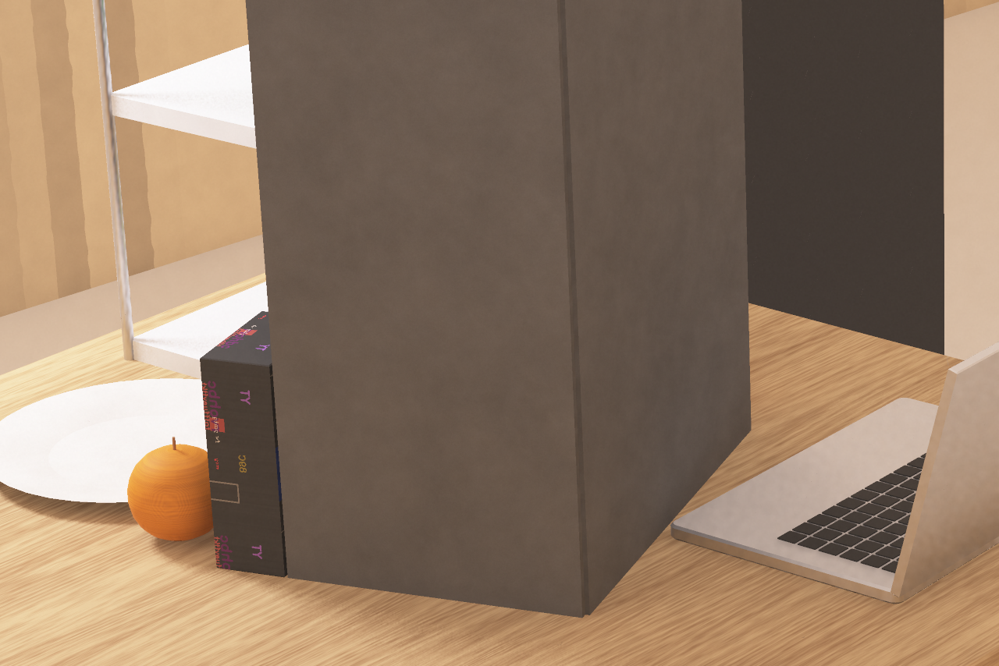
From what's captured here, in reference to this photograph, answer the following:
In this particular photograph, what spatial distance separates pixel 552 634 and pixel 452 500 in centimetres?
12.4

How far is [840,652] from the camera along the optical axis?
257.4cm

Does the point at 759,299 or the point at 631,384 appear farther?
the point at 759,299

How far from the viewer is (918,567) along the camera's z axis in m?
2.64

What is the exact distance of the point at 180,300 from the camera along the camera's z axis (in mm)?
5736

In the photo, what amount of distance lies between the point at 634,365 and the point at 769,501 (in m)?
0.19

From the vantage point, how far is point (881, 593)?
264.5cm

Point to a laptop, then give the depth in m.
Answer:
(869, 495), 2.796 m

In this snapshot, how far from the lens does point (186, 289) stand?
5782 millimetres

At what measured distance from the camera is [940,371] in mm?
3062

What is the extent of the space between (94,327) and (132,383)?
2581 millimetres

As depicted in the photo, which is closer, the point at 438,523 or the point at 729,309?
the point at 438,523

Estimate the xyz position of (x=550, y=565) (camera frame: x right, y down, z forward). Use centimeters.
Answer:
(3.7, 16.9, 264.0)

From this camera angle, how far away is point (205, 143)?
19.322 feet

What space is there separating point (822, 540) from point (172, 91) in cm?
73.2

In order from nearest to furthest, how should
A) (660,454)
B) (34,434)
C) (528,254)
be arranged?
(528,254) → (660,454) → (34,434)

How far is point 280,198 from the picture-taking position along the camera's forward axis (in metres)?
2.62

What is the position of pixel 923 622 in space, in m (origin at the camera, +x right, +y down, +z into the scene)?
(0.305, 0.209, 2.612)
